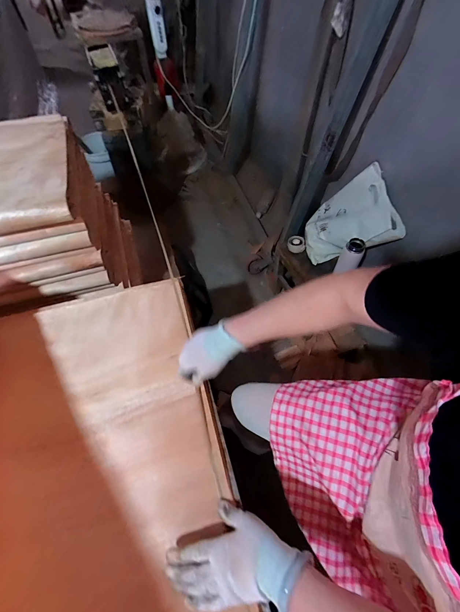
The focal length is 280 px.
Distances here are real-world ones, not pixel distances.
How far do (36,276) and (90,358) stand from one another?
1.110 feet

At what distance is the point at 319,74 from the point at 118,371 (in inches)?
48.81

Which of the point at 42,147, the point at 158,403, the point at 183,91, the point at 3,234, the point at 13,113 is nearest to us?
the point at 158,403

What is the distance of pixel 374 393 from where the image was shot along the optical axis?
0.52 m

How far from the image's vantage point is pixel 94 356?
59.4 centimetres

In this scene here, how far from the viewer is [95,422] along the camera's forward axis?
0.52m

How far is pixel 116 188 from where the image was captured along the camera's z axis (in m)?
1.52

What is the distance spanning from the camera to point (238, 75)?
4.508 ft

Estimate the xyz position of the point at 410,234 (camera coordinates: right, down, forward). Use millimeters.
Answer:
(547, -218, 835)

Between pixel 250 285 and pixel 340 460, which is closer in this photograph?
pixel 340 460

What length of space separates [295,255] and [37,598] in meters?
1.02

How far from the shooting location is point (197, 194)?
5.450ft

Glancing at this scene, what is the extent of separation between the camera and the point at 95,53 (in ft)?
3.68

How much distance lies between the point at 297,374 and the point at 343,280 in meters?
0.82

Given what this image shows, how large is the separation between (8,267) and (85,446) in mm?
513

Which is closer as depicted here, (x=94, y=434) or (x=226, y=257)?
(x=94, y=434)

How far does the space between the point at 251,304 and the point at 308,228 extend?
46.5cm

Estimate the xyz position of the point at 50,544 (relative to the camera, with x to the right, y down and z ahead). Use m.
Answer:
(-0.269, 0.358, 0.412)

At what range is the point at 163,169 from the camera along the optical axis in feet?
5.24

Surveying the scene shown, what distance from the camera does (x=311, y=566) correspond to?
36.2 cm

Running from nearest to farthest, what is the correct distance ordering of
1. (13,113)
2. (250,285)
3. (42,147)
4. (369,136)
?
1. (42,147)
2. (369,136)
3. (250,285)
4. (13,113)

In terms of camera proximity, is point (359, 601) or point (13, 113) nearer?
point (359, 601)

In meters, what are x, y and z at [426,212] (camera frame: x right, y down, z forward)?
(0.572, -0.273, 0.800)
